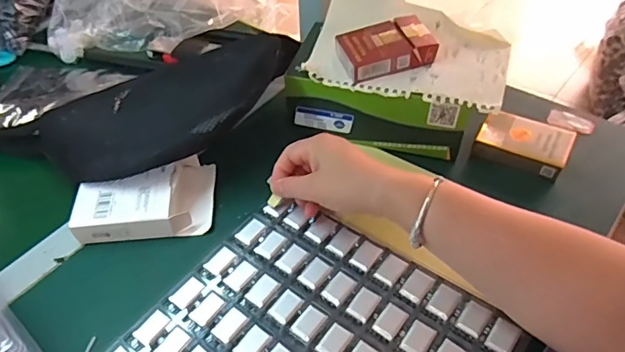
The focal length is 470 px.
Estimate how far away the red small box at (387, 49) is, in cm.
48.9
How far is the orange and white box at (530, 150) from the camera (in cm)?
49.9
